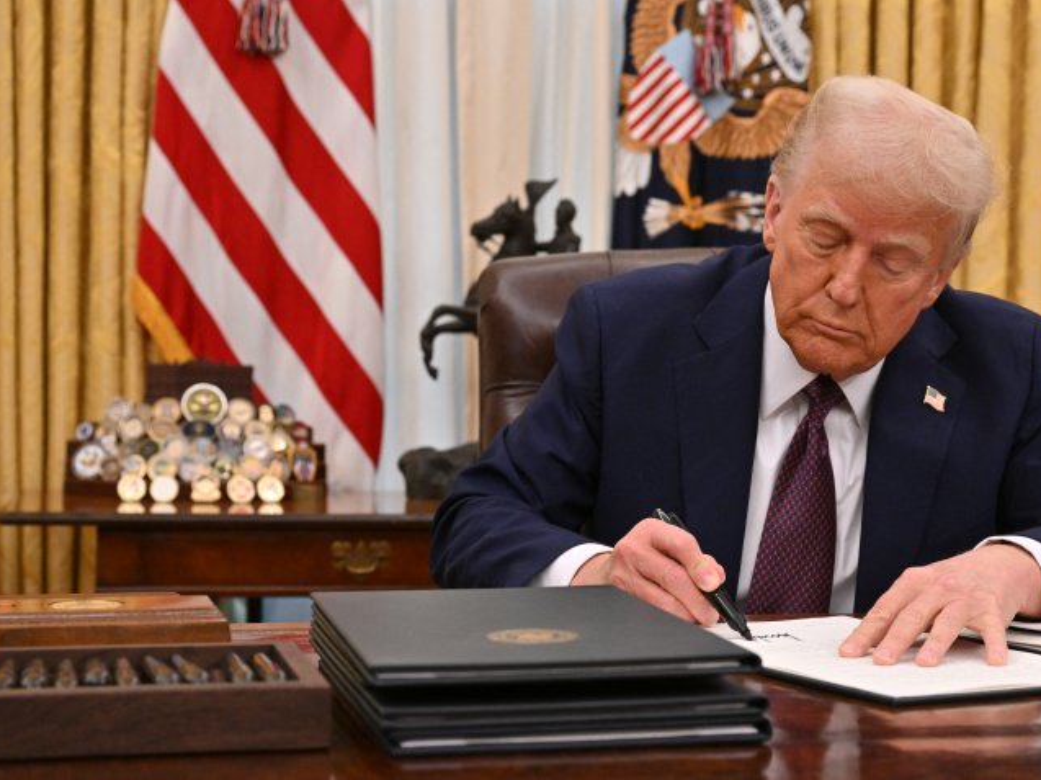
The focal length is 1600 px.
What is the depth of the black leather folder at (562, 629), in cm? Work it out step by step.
Opposite edges: (313, 640), (712, 632)
Physical size ~ 29.2 cm
Size in pixels = sqrt((712 - 313)**2 + (640 - 632)**2) = 399 px
Depth = focal length * physical size / size in pixels = 1600 * 29.2 / 399 = 117.1 cm
